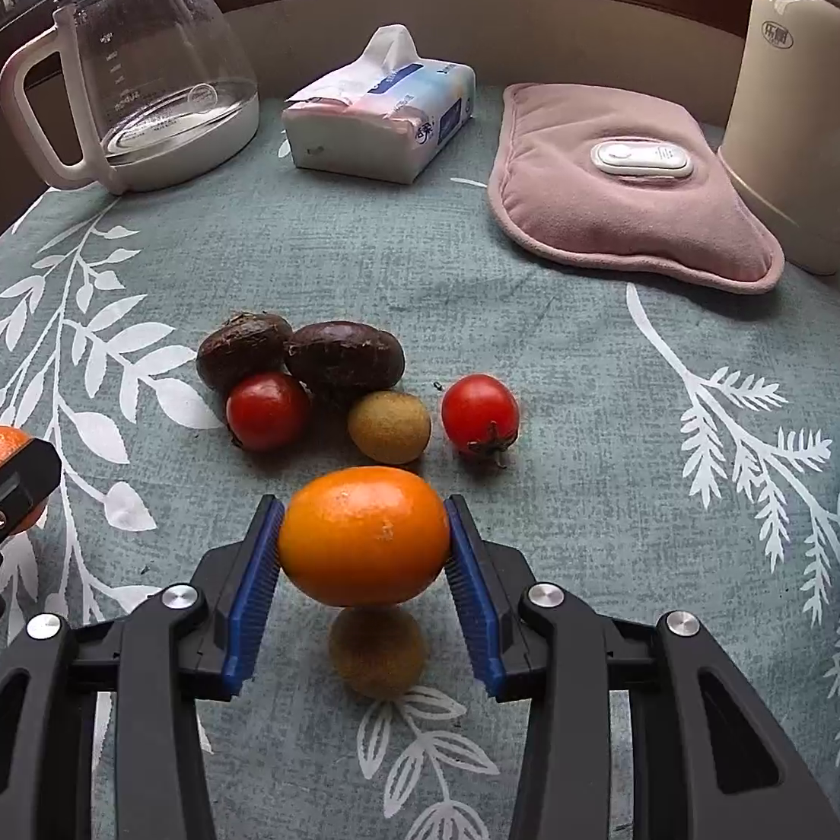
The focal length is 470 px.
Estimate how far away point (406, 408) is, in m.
0.150
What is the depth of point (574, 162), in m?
0.218
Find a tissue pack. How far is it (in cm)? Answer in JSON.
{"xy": [380, 114], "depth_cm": 23.7}
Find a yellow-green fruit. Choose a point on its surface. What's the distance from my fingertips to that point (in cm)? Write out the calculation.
Where the fingertips would meet: pixel (363, 521), depth ≈ 12.9 cm
Yellow-green fruit: pixel (389, 426), depth ≈ 14.8 cm
Forward = object depth - fingertip depth = 14.8 - 12.9 = 1.9 cm
Right of the fingertips ≈ 0.8 cm
Down from the fingertips ≈ -2.6 cm
Total distance = √(forward² + right² + down²) = √(1.9² + 0.8² + (-2.6)²) = 3.3 cm
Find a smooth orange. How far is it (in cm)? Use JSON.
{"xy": [364, 536], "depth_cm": 9.7}
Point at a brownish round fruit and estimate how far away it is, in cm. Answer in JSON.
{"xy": [380, 654], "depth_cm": 10.7}
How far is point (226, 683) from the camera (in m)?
0.064
